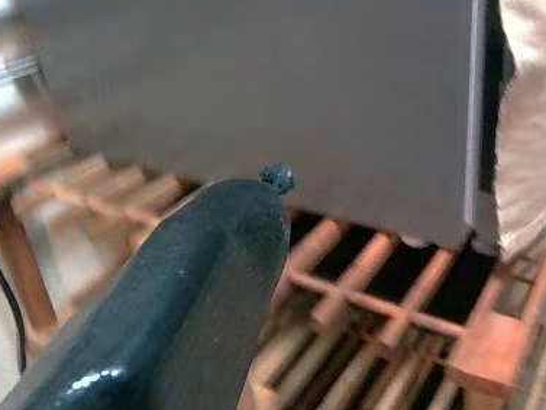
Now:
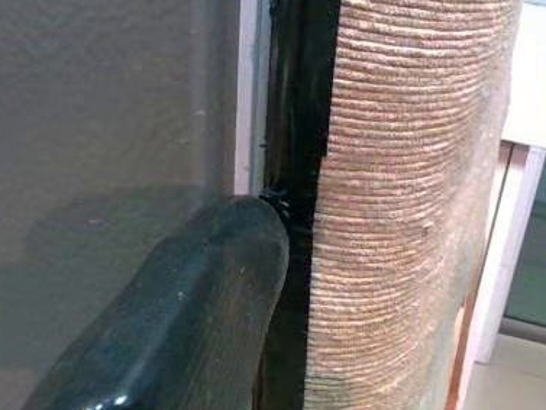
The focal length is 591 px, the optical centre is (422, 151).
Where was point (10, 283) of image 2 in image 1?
out of view
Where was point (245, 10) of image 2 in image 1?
out of view
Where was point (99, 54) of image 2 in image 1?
out of view
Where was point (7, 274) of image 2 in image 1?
out of view
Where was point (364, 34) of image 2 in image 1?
out of view
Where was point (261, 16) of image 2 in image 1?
out of view
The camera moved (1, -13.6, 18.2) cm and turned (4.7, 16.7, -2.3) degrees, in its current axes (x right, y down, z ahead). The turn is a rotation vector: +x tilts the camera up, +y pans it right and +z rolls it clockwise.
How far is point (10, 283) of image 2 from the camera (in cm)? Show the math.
Same point in image 1: out of view, so can't triangulate
Depth ≈ 11.2 cm
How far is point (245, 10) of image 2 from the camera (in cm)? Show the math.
Same point in image 1: out of view, so can't triangulate
Depth ≈ 9.4 cm
